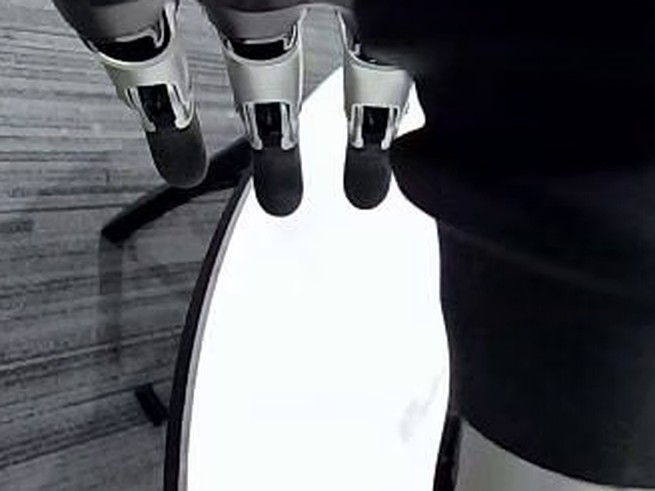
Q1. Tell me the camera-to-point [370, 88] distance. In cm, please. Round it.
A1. 17 cm

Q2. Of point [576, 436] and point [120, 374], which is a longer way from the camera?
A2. point [120, 374]

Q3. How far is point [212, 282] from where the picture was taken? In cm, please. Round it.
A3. 27 cm

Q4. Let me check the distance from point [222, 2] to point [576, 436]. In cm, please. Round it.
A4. 7 cm

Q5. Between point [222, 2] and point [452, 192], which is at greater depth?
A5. point [222, 2]

